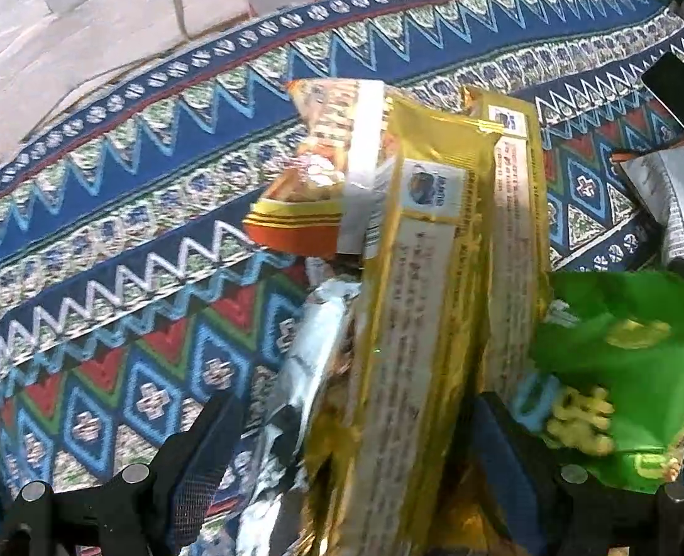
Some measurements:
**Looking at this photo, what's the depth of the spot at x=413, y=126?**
11 centimeters.

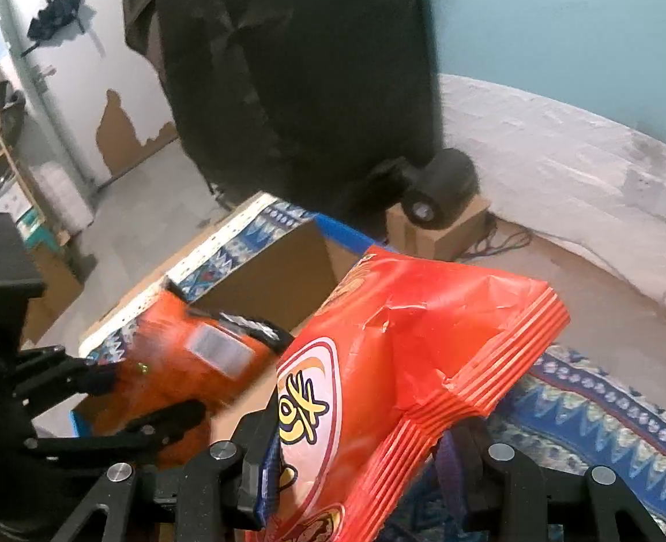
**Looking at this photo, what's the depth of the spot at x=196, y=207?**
141 centimeters.

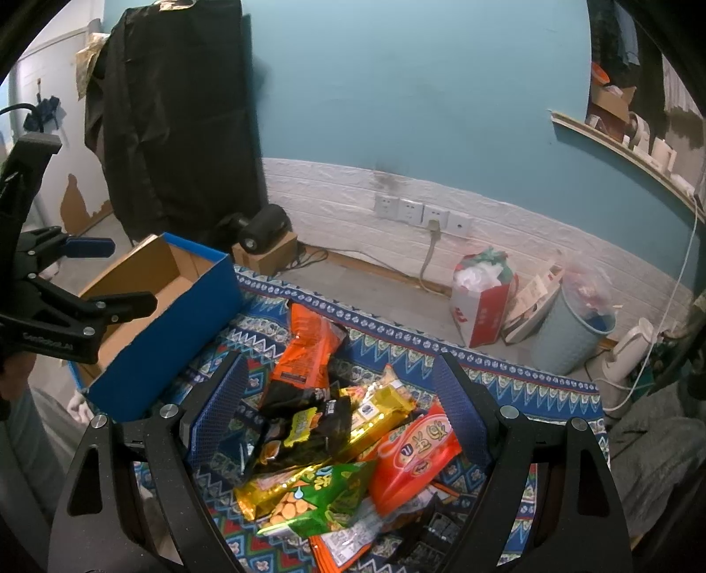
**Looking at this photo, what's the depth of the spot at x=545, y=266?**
70 centimeters.

